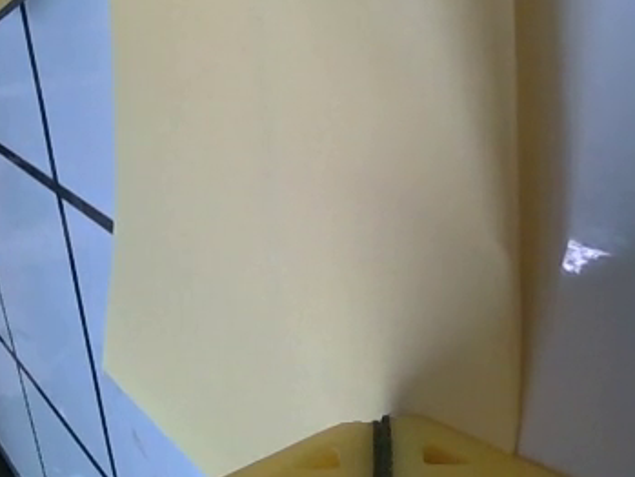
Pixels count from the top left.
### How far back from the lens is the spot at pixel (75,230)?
Roughly 18.6 centimeters.

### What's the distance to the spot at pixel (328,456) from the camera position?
It's about 8.2 centimeters away.

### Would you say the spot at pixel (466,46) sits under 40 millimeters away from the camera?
Nope.

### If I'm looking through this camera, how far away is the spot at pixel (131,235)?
Depth: 15.3 centimeters.

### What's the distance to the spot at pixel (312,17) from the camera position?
Approximately 8.4 centimeters.

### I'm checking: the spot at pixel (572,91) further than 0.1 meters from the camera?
Nope.

